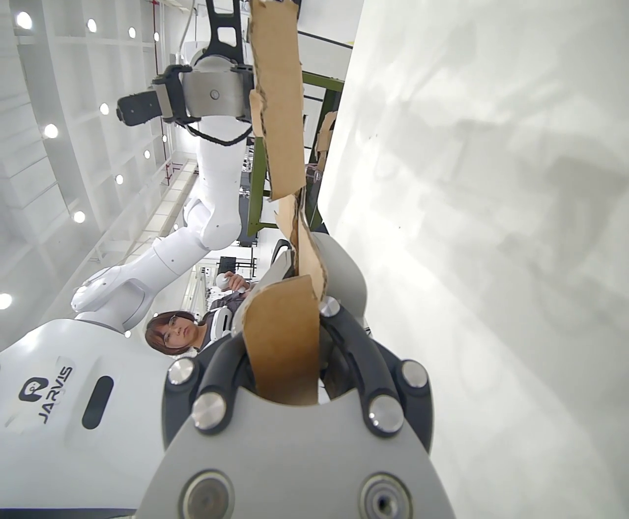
**Question:** Is pixel (168, 144) farther from the camera than pixel (383, 368), or is it the other way around?
**Answer:** pixel (168, 144)

**Question:** How far from the camera would you say pixel (534, 89) is? No need to be exact.
**Answer:** The camera is 157 millimetres from pixel (534, 89).

**Question:** In terms of distance from the camera, does pixel (159, 364) exceed pixel (409, 214)? Write 1 for yes and 0 for no.
**Answer:** 1

**Question:** what's the gap in depth from pixel (526, 251) to pixel (398, 237)
No need to be exact.
**Answer:** Pixel (398, 237) is farther by 161 millimetres.

